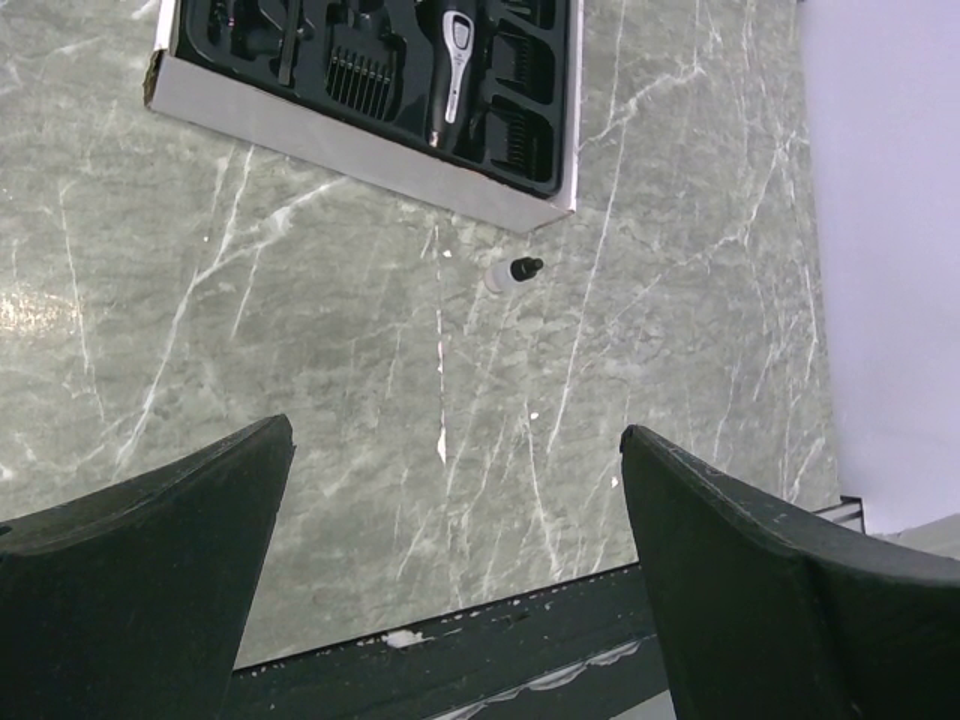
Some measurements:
Question: Is the horizontal gap from the white cardboard box at (185, 90) to the right edge bigger than half the image width?
Answer: yes

Question: Is the claim 'the white cardboard box at (185, 90) is not on the left side of the photo' correct?
Answer: no

